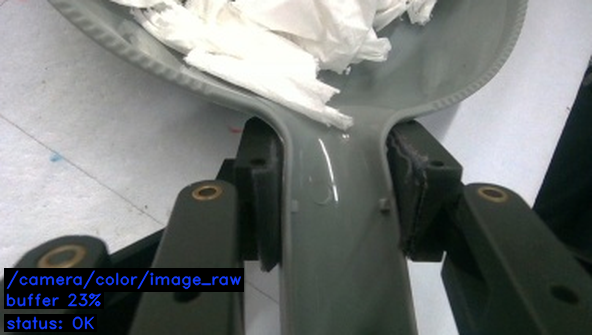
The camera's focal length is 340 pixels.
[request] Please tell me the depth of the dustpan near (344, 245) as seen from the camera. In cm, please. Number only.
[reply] 8.5
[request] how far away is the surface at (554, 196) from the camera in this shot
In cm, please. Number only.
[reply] 26.7
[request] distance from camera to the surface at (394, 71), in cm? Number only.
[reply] 12.6
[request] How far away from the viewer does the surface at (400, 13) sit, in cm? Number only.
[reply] 12.7
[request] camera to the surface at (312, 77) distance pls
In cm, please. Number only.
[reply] 10.4
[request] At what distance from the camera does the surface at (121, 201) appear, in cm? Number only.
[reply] 10.5
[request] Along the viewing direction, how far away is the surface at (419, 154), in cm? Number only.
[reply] 8.2
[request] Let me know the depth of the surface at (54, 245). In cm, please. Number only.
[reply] 6.0
